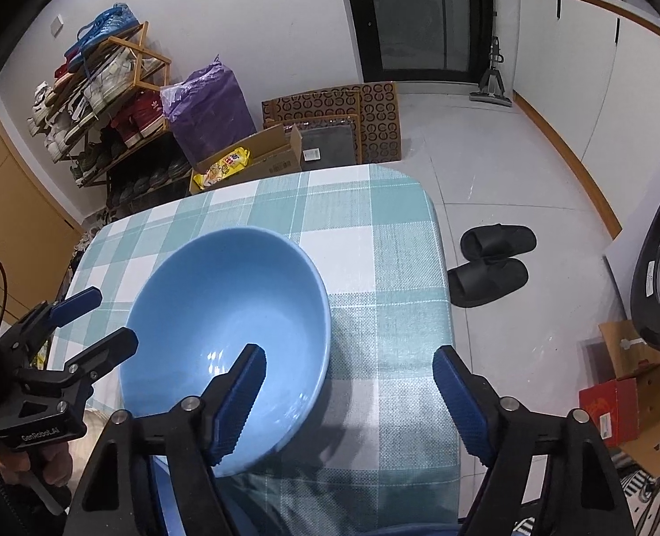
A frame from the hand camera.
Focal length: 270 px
Taking depth into account, the spot at pixel (x=379, y=261) and the spot at pixel (x=494, y=289) are 53.8 cm apart.
Along the camera's viewing axis, the spot at pixel (x=494, y=289) is 62.1 cm out.
Relative to the camera, the spot at pixel (x=336, y=458) sits at a depth of 16.7 cm.
In this image, the depth of the spot at pixel (x=542, y=175) is roughly 83.4 cm.
The 3D distance between the spot at pixel (x=381, y=132) and the spot at pixel (x=147, y=127) comes to 83.5 cm.
The depth gap between the spot at pixel (x=147, y=127) and the farther spot at pixel (x=512, y=82) is 39.8 cm.
In this image, the depth of the spot at pixel (x=379, y=261) is roughly 25.1 cm.
